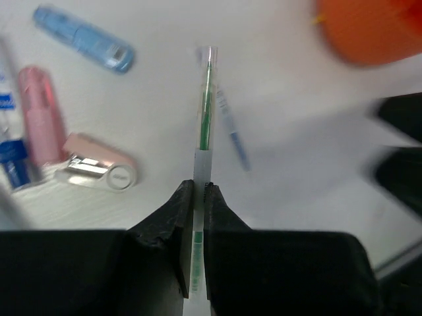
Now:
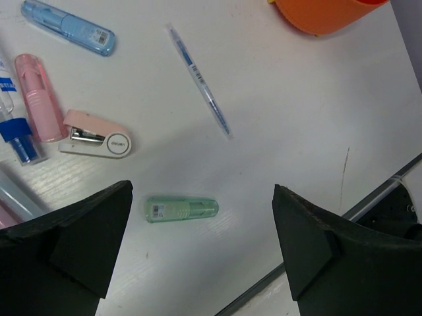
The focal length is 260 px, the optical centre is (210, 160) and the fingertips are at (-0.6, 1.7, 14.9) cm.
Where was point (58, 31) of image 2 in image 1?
[70, 44]
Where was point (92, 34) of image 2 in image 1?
[107, 50]
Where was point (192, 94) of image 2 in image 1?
[212, 124]
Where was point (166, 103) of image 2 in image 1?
[181, 131]
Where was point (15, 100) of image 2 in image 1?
[12, 119]
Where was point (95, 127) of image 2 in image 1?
[97, 155]
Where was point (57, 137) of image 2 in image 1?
[55, 162]
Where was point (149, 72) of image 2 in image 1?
[166, 95]
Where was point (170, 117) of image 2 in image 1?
[183, 147]
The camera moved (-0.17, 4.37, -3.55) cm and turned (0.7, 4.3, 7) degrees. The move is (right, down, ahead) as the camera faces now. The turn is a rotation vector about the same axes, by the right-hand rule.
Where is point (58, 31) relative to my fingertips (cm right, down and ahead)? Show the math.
Match in image 1: (70, 44)
Lens distortion: small
Without the rotation = (70, 44) rotated by (-0.7, -4.3, -7) degrees = (31, 62)
Shift in y = 62 - 31 = 31 px
Pixels from centre = 62 - 160 = -98 px
Depth = (focal length × move down - pixels from centre × move ahead) / shift = (260 × 4.37 - (-98) × (-3.55)) / 31 = (1136.2 - 347.9) / 31 = 788.3 / 31 = 25.4 cm
Right of the camera ≈ -15.1 cm
Down from the camera ≈ -12.8 cm
From the fingertips = (right, down, depth) - fingertips = (-15.1, -12.8, 25.4) - (-0.6, 1.7, 14.9) = (-14.5, -14.5, 10.5) cm
If I closed now, would that point be between the fingertips? no
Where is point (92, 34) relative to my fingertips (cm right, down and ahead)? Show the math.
Match in image 1: (107, 50)
Lens distortion: small
Without the rotation = (107, 50) rotated by (-0.7, -4.3, -7) degrees = (71, 65)
Shift in y = 65 - 34 = 31 px
Pixels from centre = 65 - 160 = -95 px
Depth = (focal length × move down - pixels from centre × move ahead) / shift = (260 × 4.37 - (-95) × (-3.55)) / 31 = (1136.2 - 337.25) / 31 = 798.95 / 31 = 25.8 cm
Right of the camera ≈ -12.0 cm
Down from the camera ≈ -12.7 cm
From the fingertips = (right, down, depth) - fingertips = (-12.0, -12.7, 25.8) - (-0.6, 1.7, 14.9) = (-11.4, -14.4, 10.9) cm
If I closed now, would that point be between the fingertips? no
